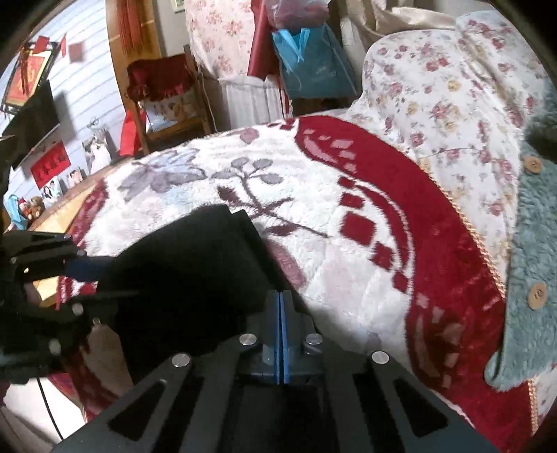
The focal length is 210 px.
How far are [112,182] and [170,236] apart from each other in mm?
240

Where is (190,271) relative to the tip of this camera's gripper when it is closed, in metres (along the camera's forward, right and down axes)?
(0.001, -0.056, -0.016)

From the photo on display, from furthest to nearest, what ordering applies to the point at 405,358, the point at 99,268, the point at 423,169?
the point at 423,169 → the point at 405,358 → the point at 99,268

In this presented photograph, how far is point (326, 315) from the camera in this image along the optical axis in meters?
0.15

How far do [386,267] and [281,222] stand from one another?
0.330 ft

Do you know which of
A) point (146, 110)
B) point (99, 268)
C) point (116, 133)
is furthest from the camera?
point (116, 133)

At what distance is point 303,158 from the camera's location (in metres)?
0.24

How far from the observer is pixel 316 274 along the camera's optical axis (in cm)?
16.2

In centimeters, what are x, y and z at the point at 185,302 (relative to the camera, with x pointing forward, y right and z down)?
(12.4, -5.8, 4.0)

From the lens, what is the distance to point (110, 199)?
228 mm

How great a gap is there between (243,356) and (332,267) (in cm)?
11.3

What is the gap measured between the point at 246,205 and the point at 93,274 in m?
0.14

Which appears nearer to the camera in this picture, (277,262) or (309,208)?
(277,262)

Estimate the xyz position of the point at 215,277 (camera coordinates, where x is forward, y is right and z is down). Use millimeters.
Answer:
(133, -39, 24)

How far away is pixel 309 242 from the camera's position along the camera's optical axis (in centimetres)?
17.2

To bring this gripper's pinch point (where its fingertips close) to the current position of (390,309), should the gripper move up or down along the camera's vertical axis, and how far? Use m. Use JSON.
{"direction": "down", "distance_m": 0.024}

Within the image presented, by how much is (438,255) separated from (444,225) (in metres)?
0.04

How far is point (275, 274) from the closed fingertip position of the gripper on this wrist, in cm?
2.4

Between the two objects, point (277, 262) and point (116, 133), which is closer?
point (277, 262)

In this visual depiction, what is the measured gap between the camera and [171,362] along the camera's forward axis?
6.1 cm

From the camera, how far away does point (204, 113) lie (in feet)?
2.90

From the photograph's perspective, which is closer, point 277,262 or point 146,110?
point 277,262

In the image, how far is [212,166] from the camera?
0.814 ft

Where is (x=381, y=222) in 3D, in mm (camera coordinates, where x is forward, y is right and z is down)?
(180, 98, -16)

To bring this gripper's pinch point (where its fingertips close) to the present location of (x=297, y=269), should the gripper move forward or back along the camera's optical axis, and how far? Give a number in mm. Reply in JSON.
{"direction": "forward", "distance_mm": 33}

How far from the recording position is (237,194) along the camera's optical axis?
205 mm

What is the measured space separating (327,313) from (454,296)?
0.14 meters
